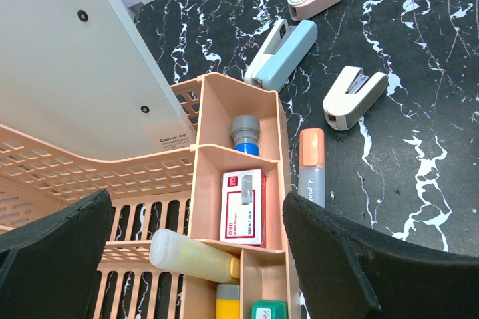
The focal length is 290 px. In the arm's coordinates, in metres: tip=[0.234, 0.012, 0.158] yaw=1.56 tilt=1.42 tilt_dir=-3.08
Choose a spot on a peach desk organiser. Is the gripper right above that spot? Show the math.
Peach desk organiser: pixel (3, 179)
Where the gripper would land: (254, 243)
Gap right in the picture ≈ -0.266 m
Gap up in the picture ≈ 0.086 m
Picture right, in the arm's axes = (cos(yaw), sin(yaw)) = (cos(1.56), sin(1.56)) = (0.011, 1.000)
Picture up, in the arm's axes = (-sin(yaw), cos(yaw)) = (-1.000, 0.011)
Move = gap right · picture right + gap up · picture up = -0.266 · (0.011, 1.000) + 0.086 · (-1.000, 0.011) = (-0.089, -0.265) m
New position = tip + move = (0.234, 0.012) + (-0.089, -0.265) = (0.145, -0.253) m
Distance to move = √((-0.089)² + (-0.265)²) = 0.280 m
Lined up (within 0.02 m)? 0.280 ≥ 0.02, so no
